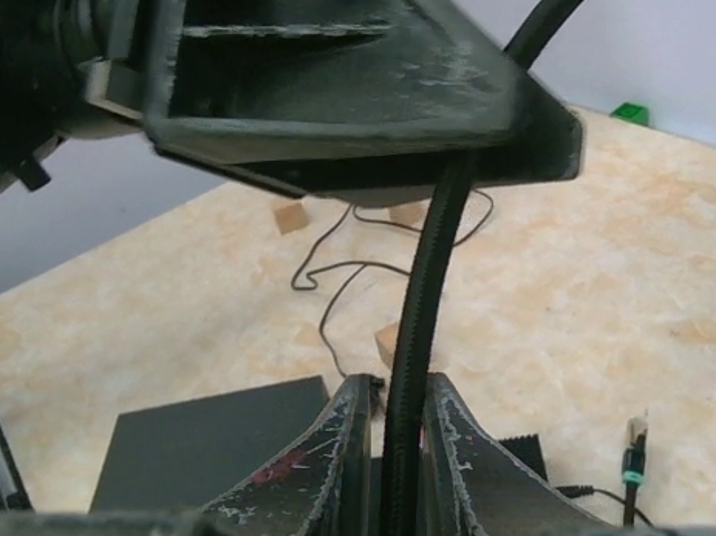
Looking at pixel (568, 244) and pixel (463, 99), what sits nearer the lens is pixel (463, 99).
The range from the camera to pixel (529, 213) is 65 cm.
From where the picture was taken, pixel (344, 173) is about 17 cm away.
